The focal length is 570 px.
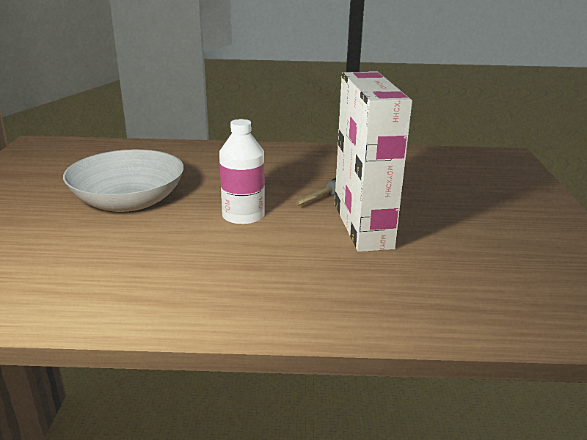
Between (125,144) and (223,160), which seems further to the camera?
(125,144)

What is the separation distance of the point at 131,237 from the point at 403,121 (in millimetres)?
426

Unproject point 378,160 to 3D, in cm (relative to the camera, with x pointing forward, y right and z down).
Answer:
(75.2, 11.2, -7.9)

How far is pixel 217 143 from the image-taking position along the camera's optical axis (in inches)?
47.23

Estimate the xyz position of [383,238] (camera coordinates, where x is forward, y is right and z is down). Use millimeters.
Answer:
(811, 128, 27)

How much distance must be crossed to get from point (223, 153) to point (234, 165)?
26 mm

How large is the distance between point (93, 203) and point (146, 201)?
0.259 feet

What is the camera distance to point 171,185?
896 millimetres

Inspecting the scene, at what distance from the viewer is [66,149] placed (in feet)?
3.791

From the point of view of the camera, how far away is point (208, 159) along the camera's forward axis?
1.119 m

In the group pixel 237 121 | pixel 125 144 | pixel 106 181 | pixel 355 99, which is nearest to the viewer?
pixel 355 99

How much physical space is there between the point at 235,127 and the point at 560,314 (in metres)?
0.501

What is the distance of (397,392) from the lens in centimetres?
162.3

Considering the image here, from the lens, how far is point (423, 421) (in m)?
1.532

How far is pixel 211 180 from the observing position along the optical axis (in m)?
1.029

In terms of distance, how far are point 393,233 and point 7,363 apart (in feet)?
1.686

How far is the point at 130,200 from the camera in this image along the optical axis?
2.820 ft

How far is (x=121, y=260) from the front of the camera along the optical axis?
0.785 m

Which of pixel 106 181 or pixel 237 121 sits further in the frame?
pixel 106 181

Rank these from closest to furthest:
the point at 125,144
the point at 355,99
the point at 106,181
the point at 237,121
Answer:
the point at 355,99 → the point at 237,121 → the point at 106,181 → the point at 125,144

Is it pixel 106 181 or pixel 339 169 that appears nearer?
pixel 339 169

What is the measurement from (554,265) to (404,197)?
10.78 inches

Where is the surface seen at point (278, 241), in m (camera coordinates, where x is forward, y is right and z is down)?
(0.838, -0.022, 0.032)
